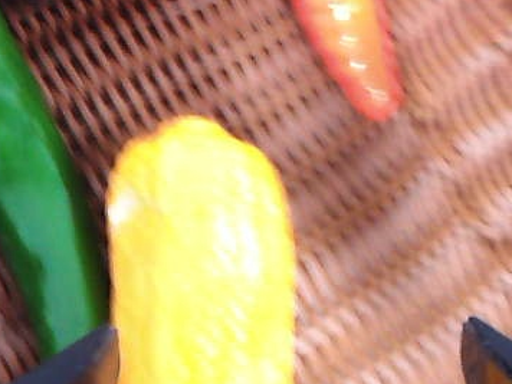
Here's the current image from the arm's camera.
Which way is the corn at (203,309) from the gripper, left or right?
Left
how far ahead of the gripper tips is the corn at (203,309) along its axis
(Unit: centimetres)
Around 3.4 cm
